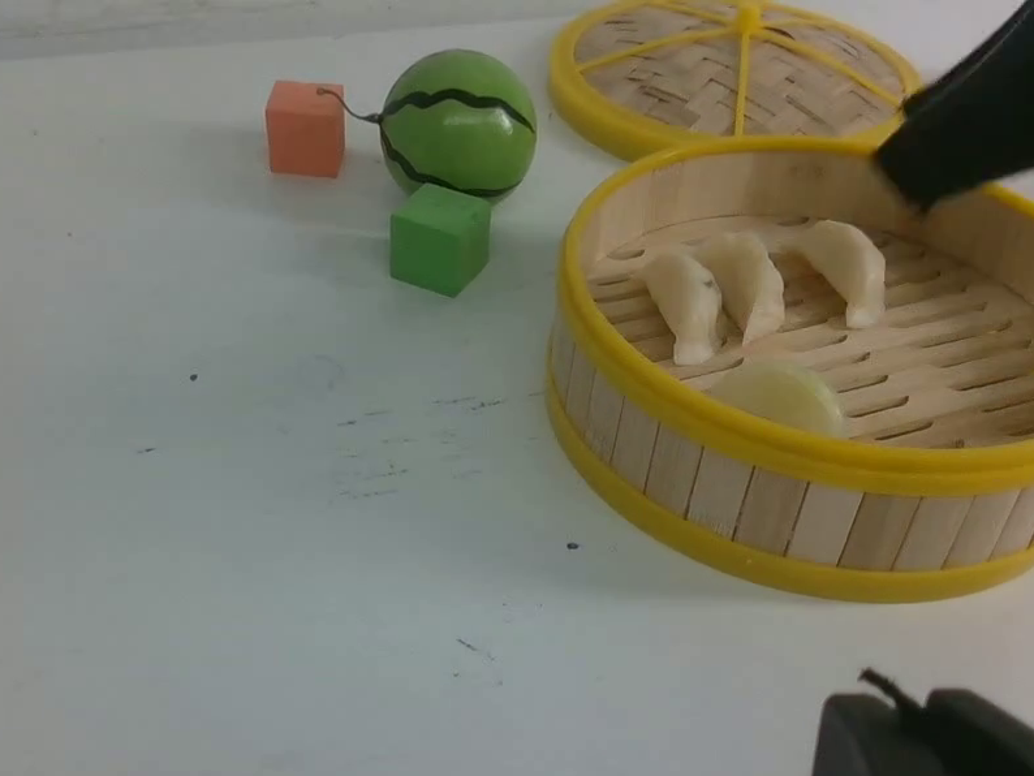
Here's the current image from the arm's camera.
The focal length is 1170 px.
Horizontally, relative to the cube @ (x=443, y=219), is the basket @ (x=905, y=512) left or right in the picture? right
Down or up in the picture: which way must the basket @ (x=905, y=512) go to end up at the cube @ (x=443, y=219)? up
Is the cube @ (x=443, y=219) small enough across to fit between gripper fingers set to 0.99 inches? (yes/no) no
